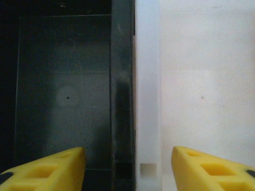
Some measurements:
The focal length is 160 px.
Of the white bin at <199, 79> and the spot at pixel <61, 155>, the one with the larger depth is the white bin at <199, 79>.
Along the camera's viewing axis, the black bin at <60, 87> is 0.143 m out.
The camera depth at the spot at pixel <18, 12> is 0.142 m.
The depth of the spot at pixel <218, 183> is 0.056 m.
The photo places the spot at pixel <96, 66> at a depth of 0.142 m.
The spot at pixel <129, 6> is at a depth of 0.065 m.
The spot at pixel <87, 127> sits 0.139 m from the camera.
